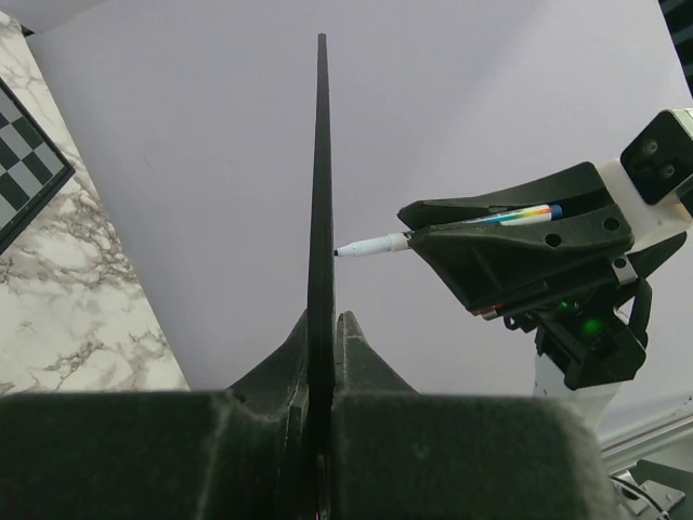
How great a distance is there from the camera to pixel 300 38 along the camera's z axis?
2.271ft

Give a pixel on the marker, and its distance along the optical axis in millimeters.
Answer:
(525, 216), 236 millimeters

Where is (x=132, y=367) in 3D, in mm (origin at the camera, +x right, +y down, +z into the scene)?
(-293, 139, 569)

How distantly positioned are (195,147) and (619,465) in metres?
0.916

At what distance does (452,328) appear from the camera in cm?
72.2

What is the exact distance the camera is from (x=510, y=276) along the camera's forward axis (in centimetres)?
25.1

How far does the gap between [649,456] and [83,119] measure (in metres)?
1.137

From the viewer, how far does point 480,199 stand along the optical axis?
0.235 meters

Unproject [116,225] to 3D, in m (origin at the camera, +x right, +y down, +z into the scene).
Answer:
(-0.391, -0.066, 0.706)

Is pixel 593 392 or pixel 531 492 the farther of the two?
pixel 593 392

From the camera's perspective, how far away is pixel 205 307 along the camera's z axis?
0.719 metres

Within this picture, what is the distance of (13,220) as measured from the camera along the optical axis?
43.9cm

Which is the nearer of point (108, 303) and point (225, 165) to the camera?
point (108, 303)

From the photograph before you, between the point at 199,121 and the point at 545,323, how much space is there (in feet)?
1.994

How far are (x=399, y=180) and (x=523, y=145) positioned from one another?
0.213 m

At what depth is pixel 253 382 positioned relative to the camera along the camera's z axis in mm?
84

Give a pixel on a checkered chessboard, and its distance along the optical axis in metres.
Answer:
(16,163), 0.480 metres

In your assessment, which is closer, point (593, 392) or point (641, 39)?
point (593, 392)

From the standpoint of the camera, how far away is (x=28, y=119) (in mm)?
532
